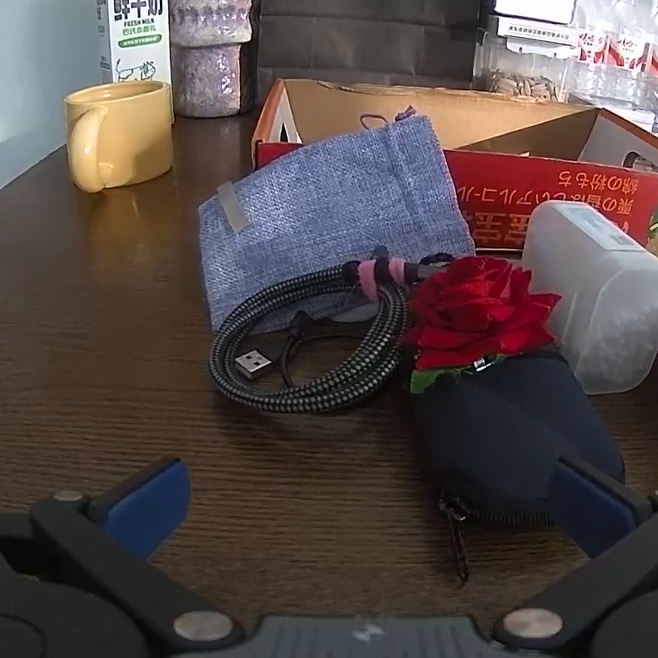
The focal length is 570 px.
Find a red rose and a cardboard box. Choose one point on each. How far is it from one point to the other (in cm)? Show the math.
Red rose: pixel (476, 311), depth ≈ 19.2 cm
Cardboard box: pixel (593, 164), depth ≈ 31.7 cm
Offset in the image plane ≈ 13.7 cm
Depth offset = 31.7 - 19.2 = 12.5 cm
Distance = sqrt(offset in the image plane^2 + depth offset^2) = sqrt(13.7^2 + 12.5^2) = 18.5 cm
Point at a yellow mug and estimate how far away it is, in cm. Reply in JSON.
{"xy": [119, 127], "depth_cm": 40.2}
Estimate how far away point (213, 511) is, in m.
0.183
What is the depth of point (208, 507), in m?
0.183
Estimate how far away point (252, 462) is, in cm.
20.3
